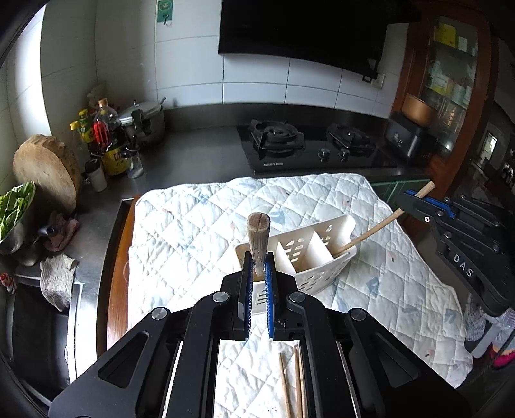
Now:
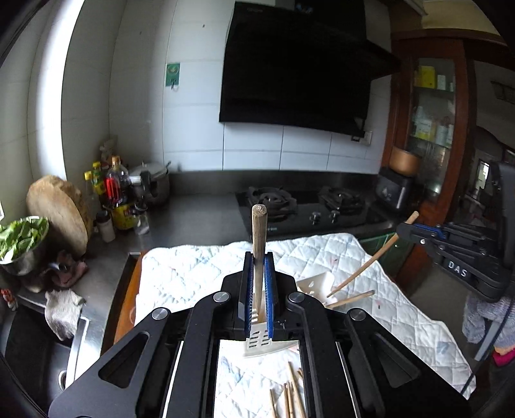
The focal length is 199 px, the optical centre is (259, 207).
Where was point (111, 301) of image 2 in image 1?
[104, 258]
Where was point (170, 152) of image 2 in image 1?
[165, 89]
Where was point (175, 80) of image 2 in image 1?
[168, 16]
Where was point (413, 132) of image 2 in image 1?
[429, 84]
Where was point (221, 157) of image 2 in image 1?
[221, 89]
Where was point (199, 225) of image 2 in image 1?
[198, 161]
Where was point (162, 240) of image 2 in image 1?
[157, 181]
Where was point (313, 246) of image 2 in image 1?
[323, 184]
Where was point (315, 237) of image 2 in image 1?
[324, 175]
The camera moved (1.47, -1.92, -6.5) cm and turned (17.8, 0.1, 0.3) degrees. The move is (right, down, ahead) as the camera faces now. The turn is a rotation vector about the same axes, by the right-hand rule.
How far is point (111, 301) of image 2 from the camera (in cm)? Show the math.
Same point in image 1: (104, 258)
Lens distortion: too large to triangulate
Depth: about 37.4 cm
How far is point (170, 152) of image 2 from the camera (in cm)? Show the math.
Same point in image 1: (165, 89)
Lens distortion: too large to triangulate
Depth: about 95.1 cm
